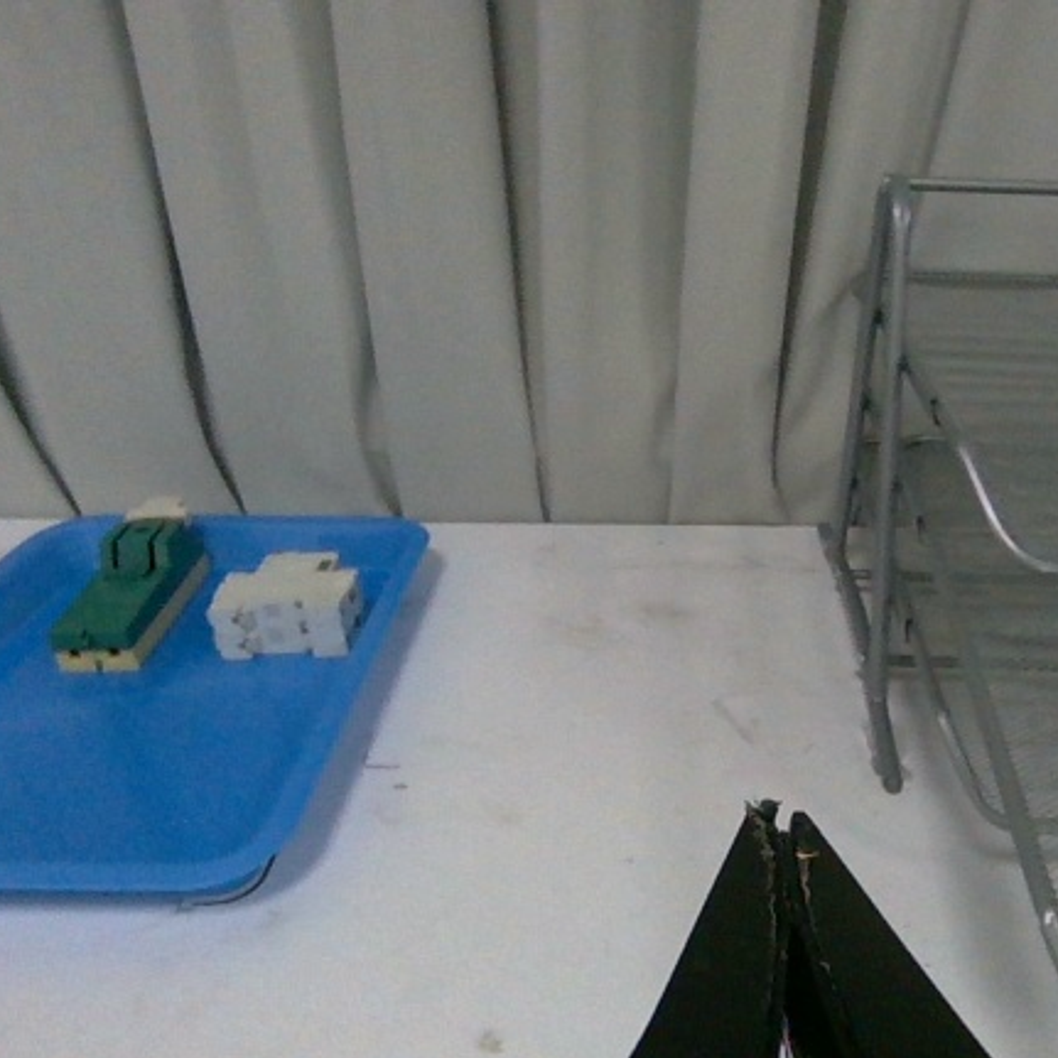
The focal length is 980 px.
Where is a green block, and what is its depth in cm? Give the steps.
Position in the image: (131, 592)
Edges: (94, 575), (173, 621)
Size in the image = √((173 − 94)² + (621 − 575)²) = 91 px
True size ≈ 5.7 cm
Distance from the camera = focal length × true size / size in the image = 980 × 5.7 / 91 = 61.4 cm
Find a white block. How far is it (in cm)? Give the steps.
Position in the image: (285, 607)
Edges: (209, 606), (361, 602)
Size in the image = √((361 − 209)² + (606 − 602)²) = 152 px
True size ≈ 8.3 cm
Distance from the camera = focal length × true size / size in the image = 980 × 8.3 / 152 = 53.5 cm
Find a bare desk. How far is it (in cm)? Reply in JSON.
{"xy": [605, 740], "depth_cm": 50.8}
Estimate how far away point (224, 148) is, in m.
0.556
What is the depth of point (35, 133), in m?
0.558
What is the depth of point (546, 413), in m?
0.653
